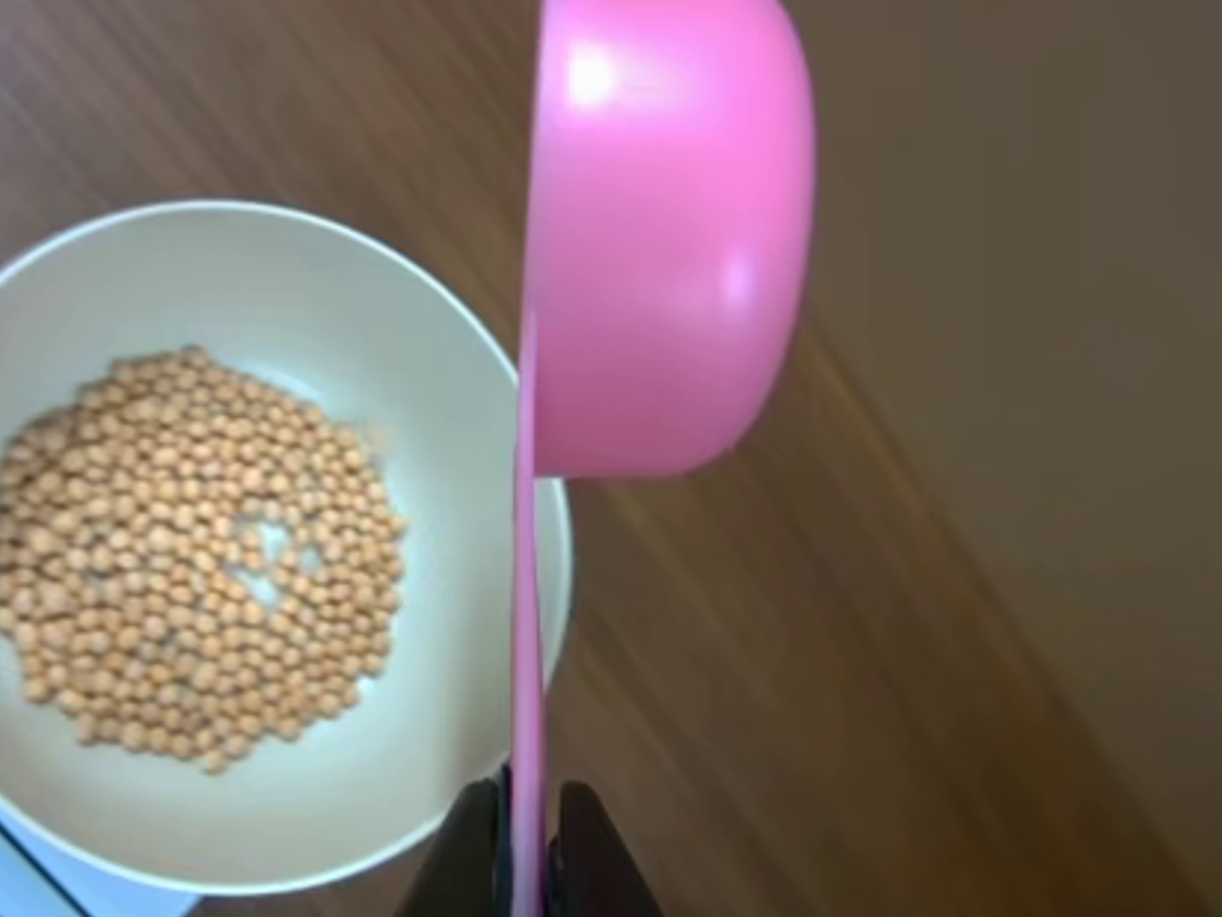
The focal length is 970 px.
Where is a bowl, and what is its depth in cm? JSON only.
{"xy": [247, 280], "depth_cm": 26.3}
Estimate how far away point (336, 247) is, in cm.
25.9
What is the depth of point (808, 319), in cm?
51.9
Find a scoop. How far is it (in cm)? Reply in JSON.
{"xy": [674, 126], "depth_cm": 10.5}
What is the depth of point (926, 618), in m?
0.519
